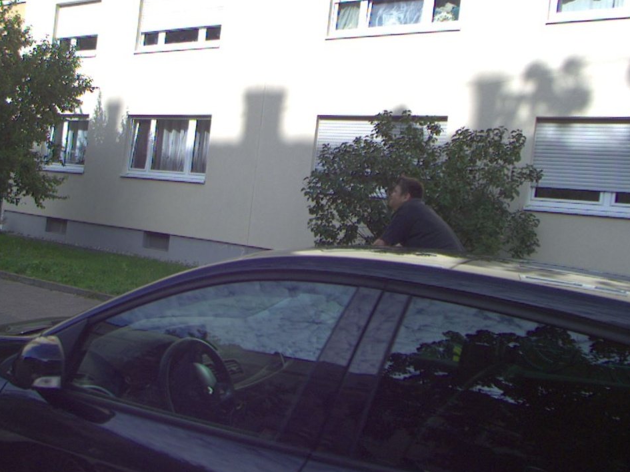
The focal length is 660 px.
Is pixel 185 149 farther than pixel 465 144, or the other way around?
pixel 185 149

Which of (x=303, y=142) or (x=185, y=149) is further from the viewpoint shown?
(x=185, y=149)

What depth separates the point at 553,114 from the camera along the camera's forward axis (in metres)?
10.4

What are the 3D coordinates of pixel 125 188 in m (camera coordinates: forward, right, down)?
(14.70, -4.36, -1.05)

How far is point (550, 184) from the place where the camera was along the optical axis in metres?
10.5

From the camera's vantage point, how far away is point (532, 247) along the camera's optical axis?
9608 millimetres

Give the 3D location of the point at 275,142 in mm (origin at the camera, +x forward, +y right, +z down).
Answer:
(12754, -794, -1736)

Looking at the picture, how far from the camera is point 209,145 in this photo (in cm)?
1355

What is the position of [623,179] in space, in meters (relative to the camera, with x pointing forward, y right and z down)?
(10.02, 4.36, -0.78)

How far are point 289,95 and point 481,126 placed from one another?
372 centimetres

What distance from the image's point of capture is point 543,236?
10.4m

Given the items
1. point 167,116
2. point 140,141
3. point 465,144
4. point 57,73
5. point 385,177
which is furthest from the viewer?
point 140,141

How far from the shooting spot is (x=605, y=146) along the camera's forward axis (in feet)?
33.4

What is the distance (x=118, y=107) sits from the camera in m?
14.9

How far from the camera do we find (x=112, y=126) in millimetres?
15002

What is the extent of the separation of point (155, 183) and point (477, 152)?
7.41 meters

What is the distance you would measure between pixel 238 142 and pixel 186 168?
158 centimetres

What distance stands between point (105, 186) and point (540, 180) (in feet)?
32.1

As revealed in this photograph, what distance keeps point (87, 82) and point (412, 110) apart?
6373 millimetres

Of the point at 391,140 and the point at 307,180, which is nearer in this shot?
the point at 391,140

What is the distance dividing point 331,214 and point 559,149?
3.59m

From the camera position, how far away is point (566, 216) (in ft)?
33.7

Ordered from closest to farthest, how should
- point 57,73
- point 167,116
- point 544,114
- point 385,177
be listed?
1. point 385,177
2. point 544,114
3. point 57,73
4. point 167,116
